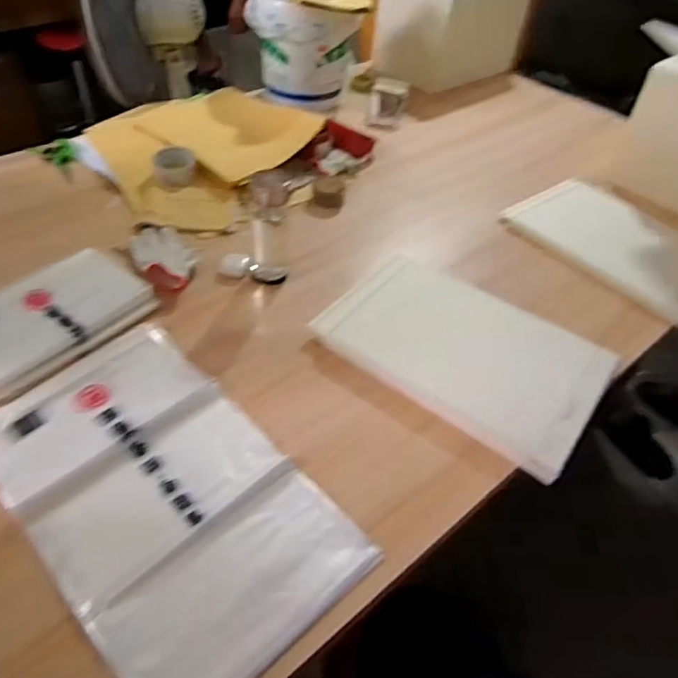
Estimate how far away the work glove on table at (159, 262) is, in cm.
100.6
